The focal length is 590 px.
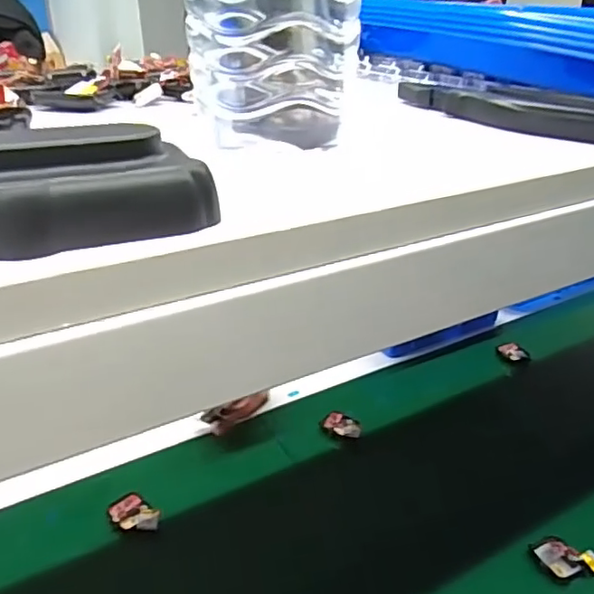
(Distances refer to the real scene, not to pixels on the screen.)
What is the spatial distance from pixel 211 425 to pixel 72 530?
0.180m

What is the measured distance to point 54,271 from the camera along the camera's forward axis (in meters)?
0.158

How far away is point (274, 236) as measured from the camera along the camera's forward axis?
0.187 m

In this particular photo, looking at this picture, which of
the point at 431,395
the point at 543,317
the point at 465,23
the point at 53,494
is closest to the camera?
the point at 465,23

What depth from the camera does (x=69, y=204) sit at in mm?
163

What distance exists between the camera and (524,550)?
568 mm

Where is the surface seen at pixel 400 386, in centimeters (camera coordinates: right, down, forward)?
(14.7, 12.7, 83.3)

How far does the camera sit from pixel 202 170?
18.0 centimetres

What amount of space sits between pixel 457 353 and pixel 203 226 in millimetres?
774

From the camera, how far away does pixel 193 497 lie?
670mm

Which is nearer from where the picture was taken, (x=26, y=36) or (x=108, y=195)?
(x=108, y=195)

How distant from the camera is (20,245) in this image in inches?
6.31

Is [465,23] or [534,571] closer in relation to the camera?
[465,23]

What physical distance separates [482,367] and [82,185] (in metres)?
0.779

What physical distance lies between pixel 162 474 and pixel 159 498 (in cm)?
2.6

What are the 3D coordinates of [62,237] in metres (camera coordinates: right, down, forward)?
(-0.064, -0.016, 0.165)

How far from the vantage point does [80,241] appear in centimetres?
16.7

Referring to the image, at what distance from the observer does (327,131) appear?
235mm

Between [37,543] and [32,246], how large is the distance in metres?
0.576

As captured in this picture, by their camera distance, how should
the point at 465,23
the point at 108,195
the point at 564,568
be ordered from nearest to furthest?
1. the point at 108,195
2. the point at 465,23
3. the point at 564,568

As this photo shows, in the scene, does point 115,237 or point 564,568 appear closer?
point 115,237

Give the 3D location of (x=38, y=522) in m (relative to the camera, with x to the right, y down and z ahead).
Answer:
(-0.272, 0.237, 0.633)

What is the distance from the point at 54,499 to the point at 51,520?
0.021m
